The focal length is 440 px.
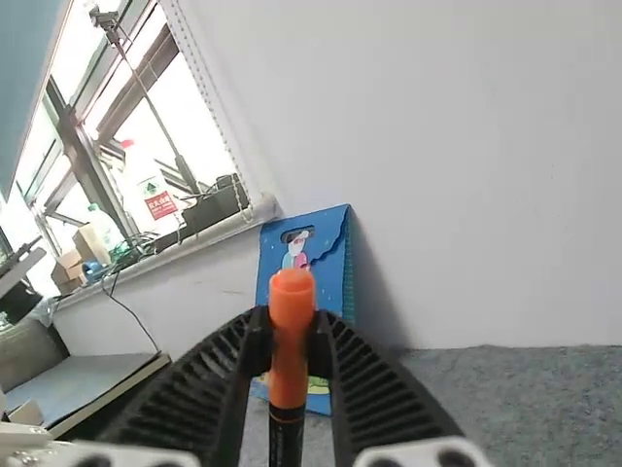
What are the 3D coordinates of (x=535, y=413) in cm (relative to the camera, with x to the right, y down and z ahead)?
(19.0, 15.9, 38.9)

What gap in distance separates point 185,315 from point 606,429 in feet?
2.921

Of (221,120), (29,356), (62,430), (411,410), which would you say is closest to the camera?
(411,410)

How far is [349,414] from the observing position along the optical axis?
0.289ft

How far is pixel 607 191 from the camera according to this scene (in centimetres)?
38.2

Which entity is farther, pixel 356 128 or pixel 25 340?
pixel 25 340

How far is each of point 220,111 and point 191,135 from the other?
0.380 m

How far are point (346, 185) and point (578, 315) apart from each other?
298mm

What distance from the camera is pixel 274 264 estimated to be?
2.160ft

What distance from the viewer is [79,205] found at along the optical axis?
1.795m

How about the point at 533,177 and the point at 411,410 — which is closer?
the point at 411,410

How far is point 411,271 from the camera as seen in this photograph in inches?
21.88

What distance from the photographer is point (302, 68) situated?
1.813ft

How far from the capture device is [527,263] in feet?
1.492

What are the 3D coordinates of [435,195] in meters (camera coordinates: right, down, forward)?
(0.130, -0.044, 0.493)

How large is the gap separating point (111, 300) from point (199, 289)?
571mm

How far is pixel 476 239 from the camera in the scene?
18.93 inches

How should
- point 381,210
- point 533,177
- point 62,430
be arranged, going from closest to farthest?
point 533,177
point 381,210
point 62,430

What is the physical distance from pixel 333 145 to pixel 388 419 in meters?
0.500

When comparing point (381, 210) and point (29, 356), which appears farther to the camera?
point (29, 356)

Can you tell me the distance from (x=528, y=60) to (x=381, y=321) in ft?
1.233

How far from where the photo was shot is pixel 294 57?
0.555 m

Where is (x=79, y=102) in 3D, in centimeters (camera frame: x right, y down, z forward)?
(-79.9, -43.6, 145.9)
